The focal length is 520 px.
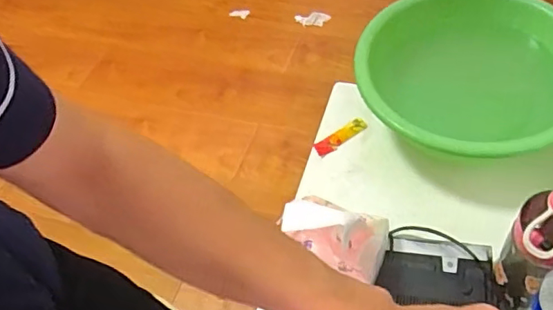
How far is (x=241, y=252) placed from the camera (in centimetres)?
36.1

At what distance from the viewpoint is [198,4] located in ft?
6.336

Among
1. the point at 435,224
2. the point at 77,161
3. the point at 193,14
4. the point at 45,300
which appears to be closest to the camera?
the point at 77,161

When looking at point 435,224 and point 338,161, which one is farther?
point 338,161

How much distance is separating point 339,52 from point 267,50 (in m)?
0.256

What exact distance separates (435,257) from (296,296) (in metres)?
0.338

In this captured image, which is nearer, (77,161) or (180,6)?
(77,161)

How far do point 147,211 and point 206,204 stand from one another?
0.038 meters

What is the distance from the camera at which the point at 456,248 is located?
25.11 inches

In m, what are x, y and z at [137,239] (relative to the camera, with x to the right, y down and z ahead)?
(-0.093, 0.057, 0.373)

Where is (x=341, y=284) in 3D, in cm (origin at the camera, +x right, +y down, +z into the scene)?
(4.7, 9.1, 36.9)

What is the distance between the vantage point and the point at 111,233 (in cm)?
37.9

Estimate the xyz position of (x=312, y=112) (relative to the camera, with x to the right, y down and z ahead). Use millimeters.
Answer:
(102, -116, 1410)

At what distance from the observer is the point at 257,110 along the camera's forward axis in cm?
151.5

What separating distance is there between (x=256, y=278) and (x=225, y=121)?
121.2 cm

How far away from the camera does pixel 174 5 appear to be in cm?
197.1

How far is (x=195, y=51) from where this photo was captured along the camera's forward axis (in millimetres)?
1670

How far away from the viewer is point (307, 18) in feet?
5.467

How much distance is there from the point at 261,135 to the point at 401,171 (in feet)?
2.453

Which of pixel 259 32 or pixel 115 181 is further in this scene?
pixel 259 32

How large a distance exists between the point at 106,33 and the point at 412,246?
145.8cm

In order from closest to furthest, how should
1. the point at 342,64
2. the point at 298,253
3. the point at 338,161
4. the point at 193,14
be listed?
the point at 298,253 < the point at 338,161 < the point at 342,64 < the point at 193,14

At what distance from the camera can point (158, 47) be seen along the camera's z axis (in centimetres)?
174.5
